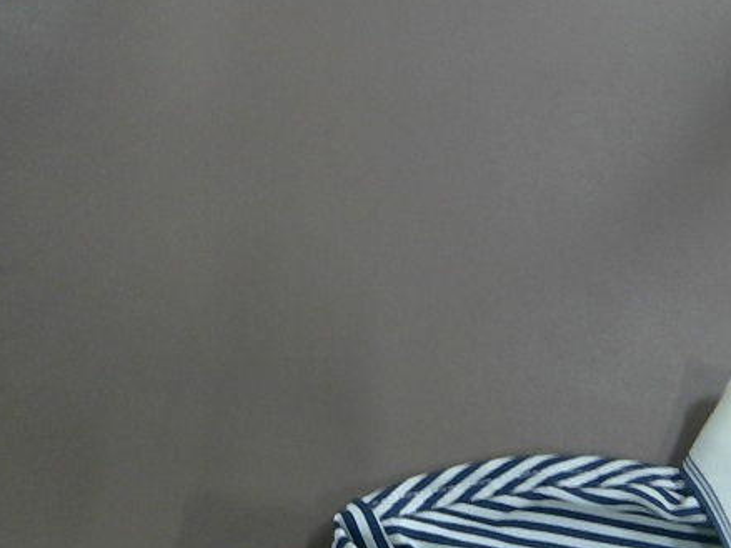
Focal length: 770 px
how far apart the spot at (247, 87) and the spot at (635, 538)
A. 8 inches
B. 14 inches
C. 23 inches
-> A. 8 inches
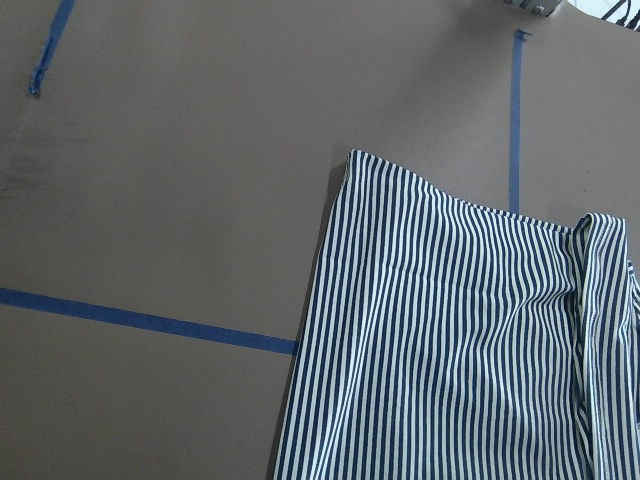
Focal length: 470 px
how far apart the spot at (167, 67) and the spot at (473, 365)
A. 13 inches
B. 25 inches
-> A. 13 inches
